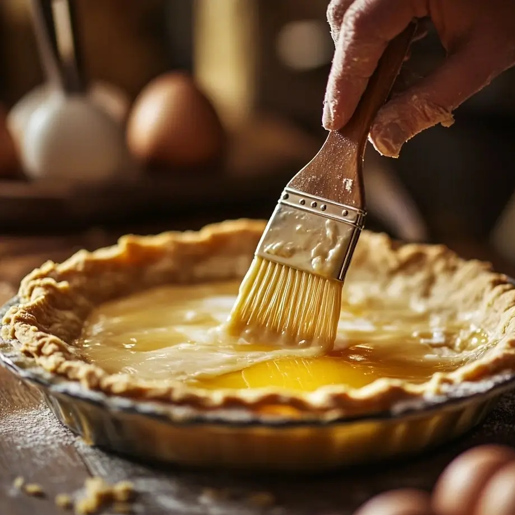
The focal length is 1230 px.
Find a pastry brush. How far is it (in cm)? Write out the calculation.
Pixel: (315, 231)
Edge pixels: (267, 341), (409, 24)
Apparent span = √((409 − 267)² + (341 − 24)²) = 347 px
Real span ≈ 17.6 cm
Distance from the camera = focal length × real span ÷ apparent span = 1230 × 17.6 ÷ 347 = 62.4 cm
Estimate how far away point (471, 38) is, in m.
0.634
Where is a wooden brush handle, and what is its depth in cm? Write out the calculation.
Pixel: (353, 135)
Edge pixels: (321, 195), (413, 22)
Apparent span = √((413 − 321)² + (195 − 22)²) = 196 px
Real span ≈ 9.8 cm
Distance from the camera = focal length × real span ÷ apparent span = 1230 × 9.8 ÷ 196 = 61.5 cm
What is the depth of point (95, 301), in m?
0.698
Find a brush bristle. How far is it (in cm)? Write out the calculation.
Pixel: (286, 307)
Edge pixels: (235, 301), (339, 312)
Apparent span = √((339 − 235)² + (312 − 301)²) = 105 px
Real span ≈ 5.4 cm
Distance from the camera = focal length × real span ÷ apparent span = 1230 × 5.4 ÷ 105 = 63.3 cm
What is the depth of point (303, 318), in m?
0.624
